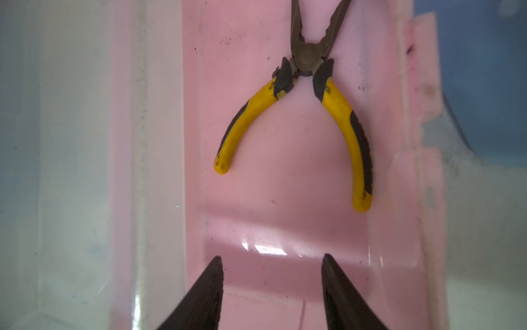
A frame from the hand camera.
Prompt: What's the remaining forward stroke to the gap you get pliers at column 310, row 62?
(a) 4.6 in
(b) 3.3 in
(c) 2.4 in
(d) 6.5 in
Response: (b) 3.3 in

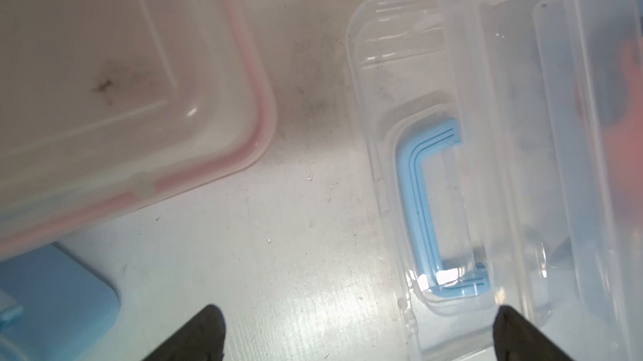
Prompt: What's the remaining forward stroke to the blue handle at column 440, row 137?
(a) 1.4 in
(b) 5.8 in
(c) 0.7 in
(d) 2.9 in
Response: (b) 5.8 in

